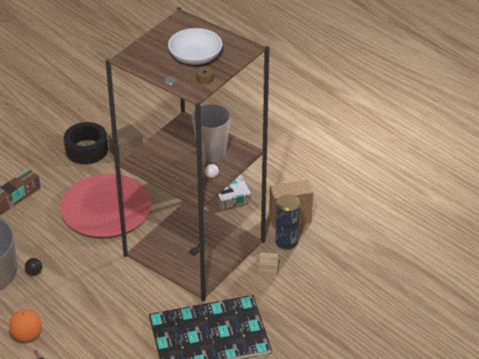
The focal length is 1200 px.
The straight-line distance between the block @ x=268, y=265 and the point at x=25, y=122 is 82 cm.
From the lens, the cup @ x=213, y=131 is about 250 cm away.
Between the point at x=25, y=122 and the block @ x=268, y=265, the lens is nearest to the block @ x=268, y=265.
Measured from the camera, the farther of the point at x=244, y=74 and the bowl @ x=194, y=45 is the point at x=244, y=74.
